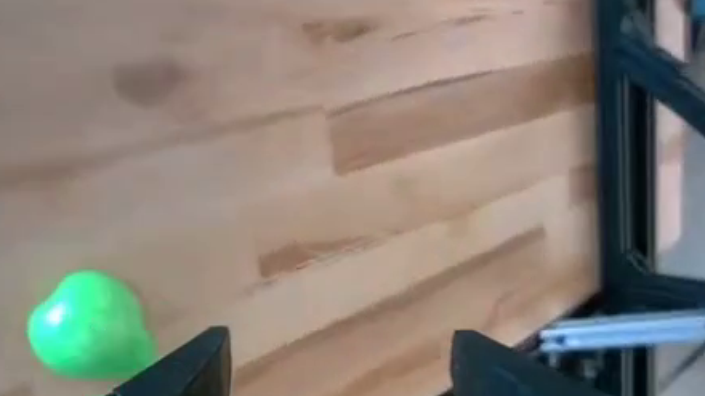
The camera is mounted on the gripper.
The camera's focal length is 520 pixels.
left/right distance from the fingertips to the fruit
left 3.8 inches
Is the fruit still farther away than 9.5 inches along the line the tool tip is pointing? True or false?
false
